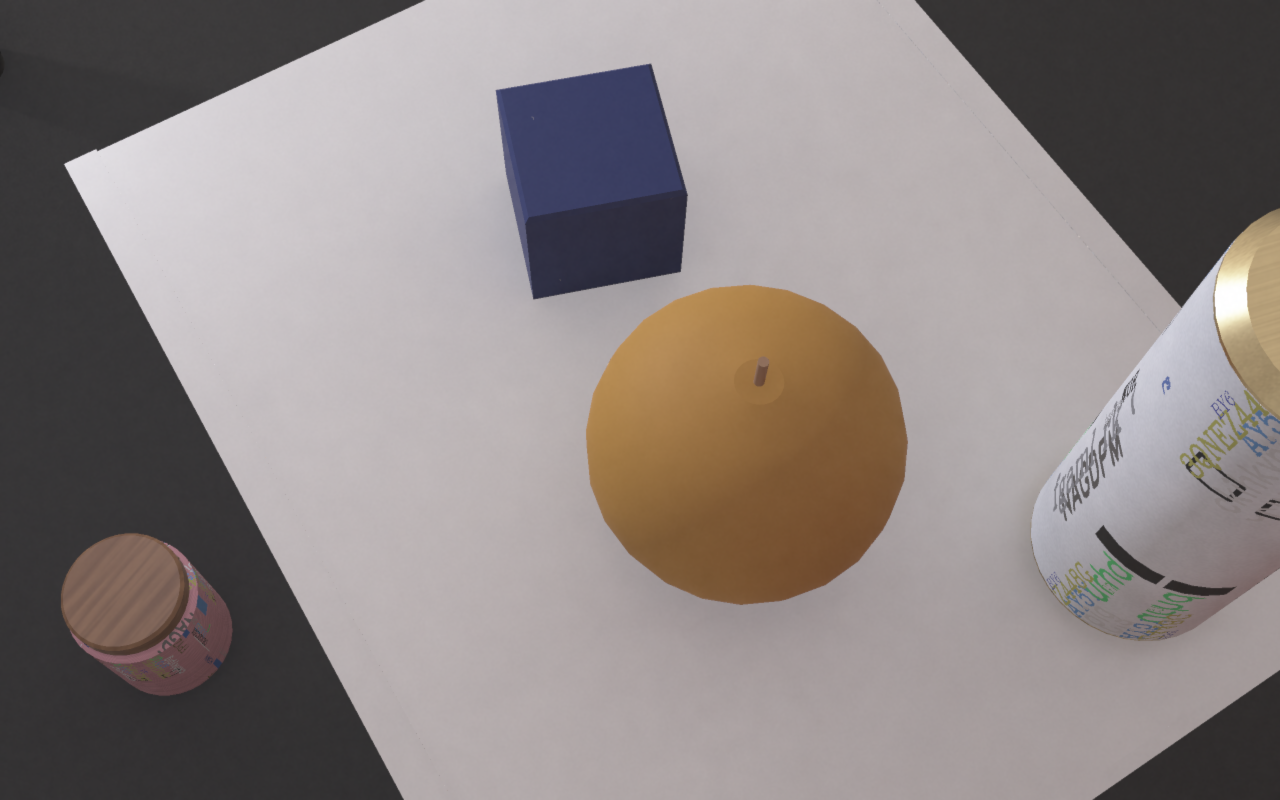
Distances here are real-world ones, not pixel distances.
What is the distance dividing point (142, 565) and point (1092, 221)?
0.620m

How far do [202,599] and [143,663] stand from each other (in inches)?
1.97

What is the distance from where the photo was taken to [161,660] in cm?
84.8

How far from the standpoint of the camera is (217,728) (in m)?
0.910

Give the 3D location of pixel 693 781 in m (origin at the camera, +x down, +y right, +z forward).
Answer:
(0.094, 0.013, 0.349)

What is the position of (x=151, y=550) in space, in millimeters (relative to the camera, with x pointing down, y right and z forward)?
(90, -291, 843)

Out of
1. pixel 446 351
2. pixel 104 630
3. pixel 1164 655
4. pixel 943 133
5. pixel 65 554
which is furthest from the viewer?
pixel 65 554

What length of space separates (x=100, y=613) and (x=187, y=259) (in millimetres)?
487

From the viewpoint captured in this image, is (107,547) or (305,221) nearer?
(305,221)

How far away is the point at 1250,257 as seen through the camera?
0.259 metres

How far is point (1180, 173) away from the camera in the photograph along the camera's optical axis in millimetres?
1098

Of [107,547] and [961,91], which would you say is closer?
[961,91]

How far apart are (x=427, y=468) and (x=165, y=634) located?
0.514 meters

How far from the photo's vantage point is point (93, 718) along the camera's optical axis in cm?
91.1

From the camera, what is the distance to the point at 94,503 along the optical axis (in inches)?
38.23

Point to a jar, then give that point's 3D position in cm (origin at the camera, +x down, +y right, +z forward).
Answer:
(146, 614), at (12.6, -28.9, 82.7)

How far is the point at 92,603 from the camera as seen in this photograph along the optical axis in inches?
32.63

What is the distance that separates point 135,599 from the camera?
0.830 m
